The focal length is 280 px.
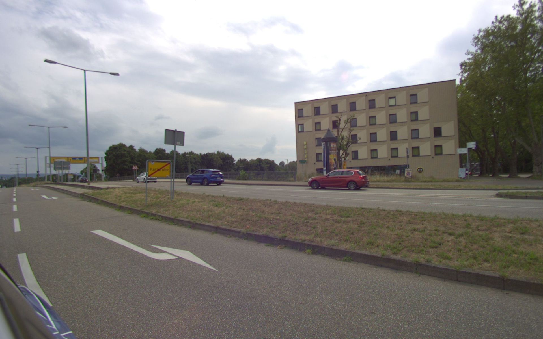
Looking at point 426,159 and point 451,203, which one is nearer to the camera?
point 451,203

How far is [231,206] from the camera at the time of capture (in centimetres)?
961

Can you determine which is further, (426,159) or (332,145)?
(426,159)

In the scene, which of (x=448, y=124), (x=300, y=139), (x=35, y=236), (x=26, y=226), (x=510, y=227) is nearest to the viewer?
(x=510, y=227)

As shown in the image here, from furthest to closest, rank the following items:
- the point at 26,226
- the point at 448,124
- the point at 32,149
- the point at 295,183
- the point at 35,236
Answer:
the point at 32,149 > the point at 448,124 > the point at 295,183 > the point at 26,226 > the point at 35,236

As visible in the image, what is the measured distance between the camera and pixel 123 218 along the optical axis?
370 inches

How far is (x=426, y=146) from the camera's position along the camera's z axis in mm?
44279

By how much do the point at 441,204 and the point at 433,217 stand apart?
4.41 meters

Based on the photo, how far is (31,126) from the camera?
4969cm

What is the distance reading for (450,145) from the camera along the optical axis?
4300cm

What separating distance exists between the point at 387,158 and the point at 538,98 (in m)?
20.3

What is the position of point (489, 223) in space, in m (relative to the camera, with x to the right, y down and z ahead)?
(4.28, 1.04, 5.44)

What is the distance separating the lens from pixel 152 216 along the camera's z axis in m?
9.31

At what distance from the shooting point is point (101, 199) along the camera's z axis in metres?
14.2

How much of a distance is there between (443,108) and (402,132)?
660cm

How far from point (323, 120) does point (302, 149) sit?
250 inches

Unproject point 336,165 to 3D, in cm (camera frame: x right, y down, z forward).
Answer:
(713, -33, 2898)

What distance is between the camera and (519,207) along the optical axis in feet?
28.9

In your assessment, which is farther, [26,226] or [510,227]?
[26,226]

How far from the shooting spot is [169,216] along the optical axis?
344 inches

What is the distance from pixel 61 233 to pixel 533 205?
14.1 m

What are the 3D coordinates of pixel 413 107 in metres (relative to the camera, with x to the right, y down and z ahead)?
(23.28, -9.51, 45.05)

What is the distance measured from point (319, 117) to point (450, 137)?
20.6 metres
